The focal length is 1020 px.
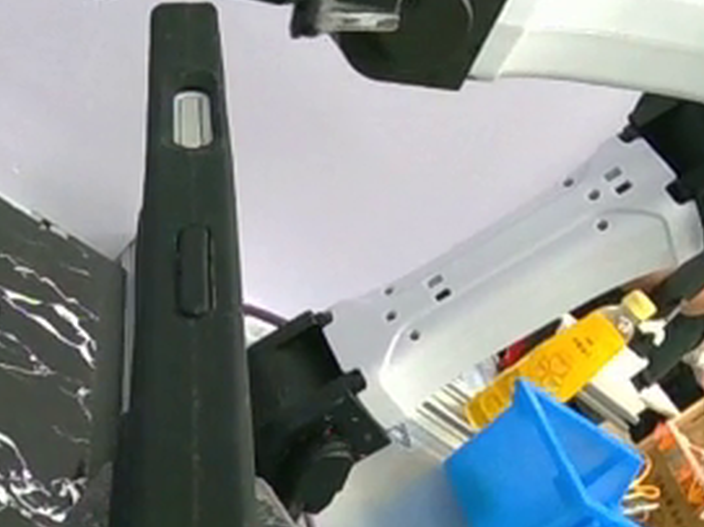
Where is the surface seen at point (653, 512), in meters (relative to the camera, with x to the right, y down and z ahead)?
(1.044, 0.876, 3.635)

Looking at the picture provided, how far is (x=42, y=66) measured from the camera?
76.7 cm

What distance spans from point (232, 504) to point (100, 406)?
22.66 inches

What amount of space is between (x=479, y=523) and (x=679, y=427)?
10.596 ft

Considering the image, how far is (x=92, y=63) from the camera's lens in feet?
2.551

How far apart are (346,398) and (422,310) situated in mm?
61

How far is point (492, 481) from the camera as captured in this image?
0.918 metres

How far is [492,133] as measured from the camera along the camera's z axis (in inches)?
35.21

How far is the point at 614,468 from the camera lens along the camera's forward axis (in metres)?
1.036

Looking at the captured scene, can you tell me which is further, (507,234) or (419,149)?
(419,149)

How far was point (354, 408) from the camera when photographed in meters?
0.544

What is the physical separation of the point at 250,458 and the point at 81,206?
782 mm

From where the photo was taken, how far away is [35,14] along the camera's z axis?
745 mm

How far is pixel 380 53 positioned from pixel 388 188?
52.9 cm

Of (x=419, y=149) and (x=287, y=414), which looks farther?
(x=419, y=149)

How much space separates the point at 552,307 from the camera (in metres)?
0.551

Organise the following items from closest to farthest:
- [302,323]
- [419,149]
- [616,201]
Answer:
1. [616,201]
2. [302,323]
3. [419,149]

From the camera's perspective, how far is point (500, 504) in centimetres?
89.9

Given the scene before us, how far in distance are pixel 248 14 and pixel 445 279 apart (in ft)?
1.056

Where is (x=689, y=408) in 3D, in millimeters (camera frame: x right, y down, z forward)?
(1287, 570, 4069)

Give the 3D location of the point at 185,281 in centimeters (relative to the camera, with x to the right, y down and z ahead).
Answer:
(-1.9, 0.2, 11.4)

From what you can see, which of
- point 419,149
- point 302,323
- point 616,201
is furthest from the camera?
point 419,149
